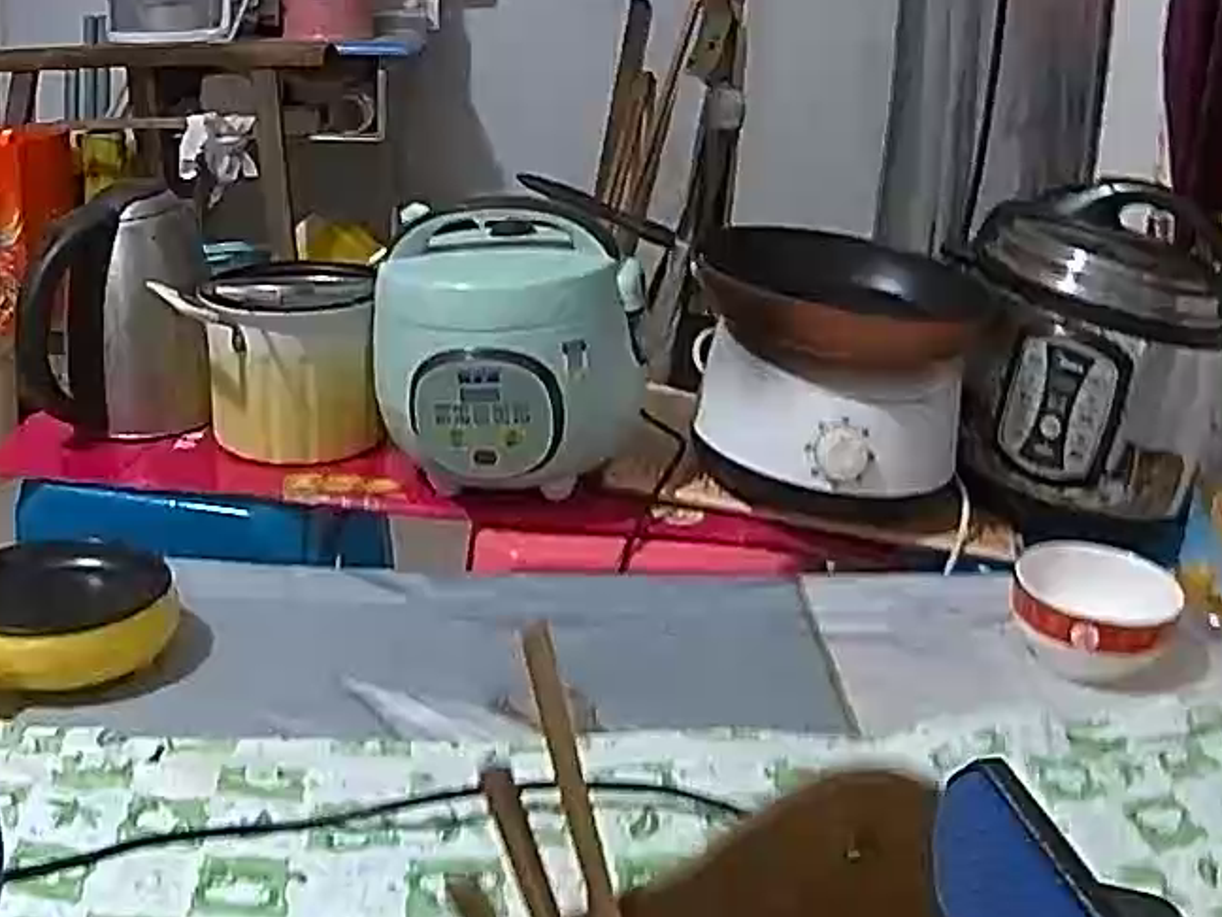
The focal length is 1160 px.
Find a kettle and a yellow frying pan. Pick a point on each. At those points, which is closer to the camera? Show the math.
Kettle: at (136, 363), depth ≈ 99.9 cm
Yellow frying pan: at (31, 617), depth ≈ 64.2 cm
Depths: 64.2 < 99.9
Answer: yellow frying pan
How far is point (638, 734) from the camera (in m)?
0.610
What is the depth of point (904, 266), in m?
0.944
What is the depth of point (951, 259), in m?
0.976
